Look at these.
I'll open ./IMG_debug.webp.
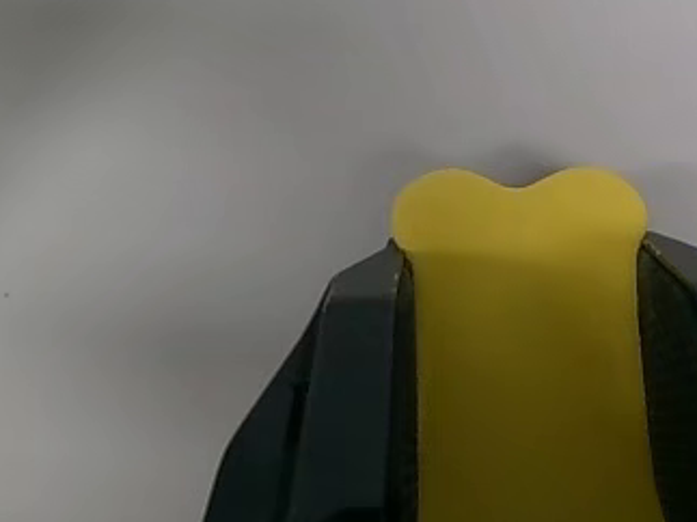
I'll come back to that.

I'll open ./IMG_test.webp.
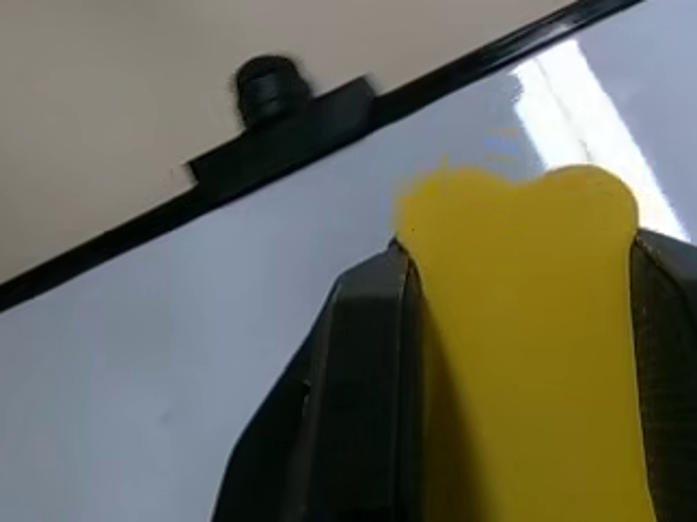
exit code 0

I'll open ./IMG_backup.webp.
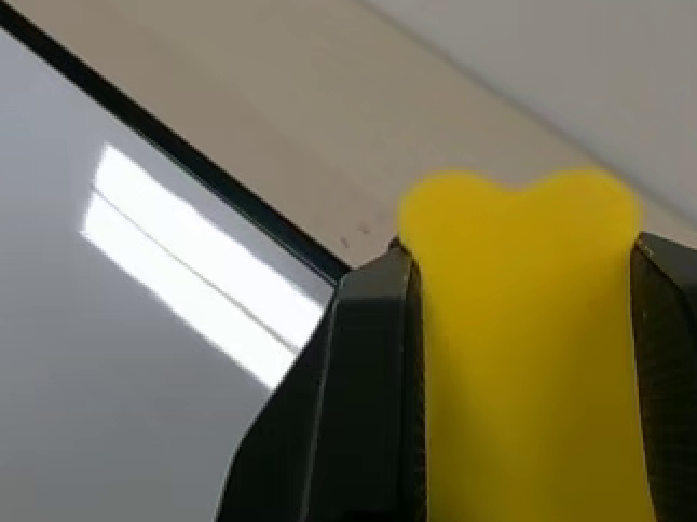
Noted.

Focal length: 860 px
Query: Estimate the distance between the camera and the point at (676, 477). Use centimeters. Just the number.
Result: 7.7
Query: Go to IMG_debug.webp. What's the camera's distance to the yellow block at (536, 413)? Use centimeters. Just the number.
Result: 8.8
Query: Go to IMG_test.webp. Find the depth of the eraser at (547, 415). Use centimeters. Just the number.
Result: 9.0
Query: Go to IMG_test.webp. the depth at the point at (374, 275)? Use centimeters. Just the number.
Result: 9.2
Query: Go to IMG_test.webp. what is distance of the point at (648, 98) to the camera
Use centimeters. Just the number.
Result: 13.6
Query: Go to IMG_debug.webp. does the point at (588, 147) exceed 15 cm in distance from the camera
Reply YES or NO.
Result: NO.
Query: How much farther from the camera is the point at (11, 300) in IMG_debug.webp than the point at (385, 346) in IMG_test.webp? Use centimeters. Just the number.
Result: 3.5
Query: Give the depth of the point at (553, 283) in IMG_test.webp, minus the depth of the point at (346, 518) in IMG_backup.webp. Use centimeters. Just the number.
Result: 3.3
